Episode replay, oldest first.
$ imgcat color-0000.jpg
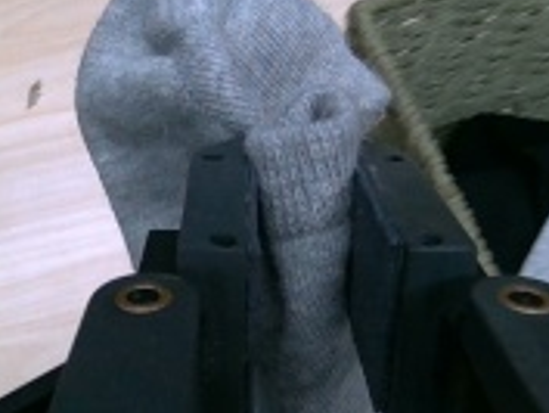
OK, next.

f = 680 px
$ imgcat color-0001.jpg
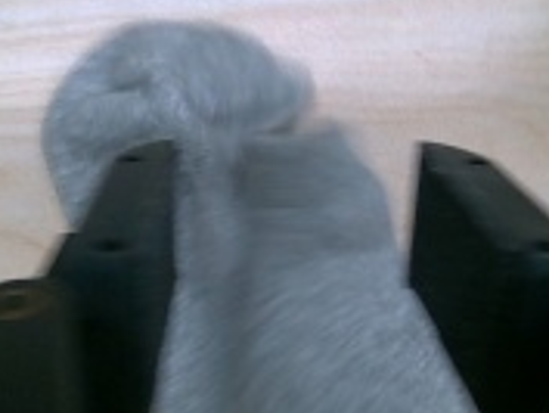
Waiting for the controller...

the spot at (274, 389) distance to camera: 154 mm
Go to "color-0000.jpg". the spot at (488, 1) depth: 239 mm
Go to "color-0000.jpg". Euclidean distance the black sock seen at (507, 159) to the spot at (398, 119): 111 mm
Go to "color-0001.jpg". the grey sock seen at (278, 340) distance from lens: 155 mm
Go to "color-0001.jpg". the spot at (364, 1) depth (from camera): 174 mm
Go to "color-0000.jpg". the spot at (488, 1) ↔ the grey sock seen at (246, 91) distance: 152 mm
